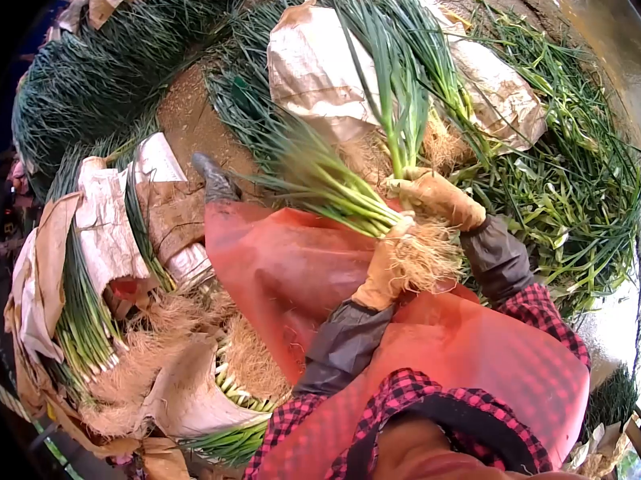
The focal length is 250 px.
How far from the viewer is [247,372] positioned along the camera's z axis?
1.656ft

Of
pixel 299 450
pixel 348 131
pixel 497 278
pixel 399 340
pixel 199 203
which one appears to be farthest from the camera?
pixel 199 203

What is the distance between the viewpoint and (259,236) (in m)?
0.409

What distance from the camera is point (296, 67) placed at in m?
0.498

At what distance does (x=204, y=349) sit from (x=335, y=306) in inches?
18.33

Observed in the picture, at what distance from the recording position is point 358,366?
0.331 m

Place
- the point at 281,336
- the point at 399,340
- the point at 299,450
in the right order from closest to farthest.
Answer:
1. the point at 299,450
2. the point at 399,340
3. the point at 281,336

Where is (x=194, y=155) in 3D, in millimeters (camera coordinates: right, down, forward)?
(-445, -292, 743)

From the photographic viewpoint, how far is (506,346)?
0.180 meters

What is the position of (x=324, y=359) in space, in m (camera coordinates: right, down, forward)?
(0.002, 0.178, 0.336)

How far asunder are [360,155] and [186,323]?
0.576 meters

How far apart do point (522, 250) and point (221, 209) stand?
0.645m

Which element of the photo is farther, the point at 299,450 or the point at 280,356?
the point at 280,356

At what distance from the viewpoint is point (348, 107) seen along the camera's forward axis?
1.584ft

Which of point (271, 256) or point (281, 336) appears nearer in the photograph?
point (271, 256)

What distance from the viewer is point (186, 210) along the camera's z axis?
72.2 cm

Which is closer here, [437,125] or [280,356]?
[280,356]

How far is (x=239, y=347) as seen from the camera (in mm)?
556

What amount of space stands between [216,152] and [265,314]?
66.0 centimetres

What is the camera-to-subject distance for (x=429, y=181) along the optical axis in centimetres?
33.7

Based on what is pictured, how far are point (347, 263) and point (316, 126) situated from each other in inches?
12.25

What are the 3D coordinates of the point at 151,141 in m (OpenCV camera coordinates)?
(-0.723, -0.413, 0.794)

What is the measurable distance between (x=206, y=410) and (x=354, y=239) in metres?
0.608
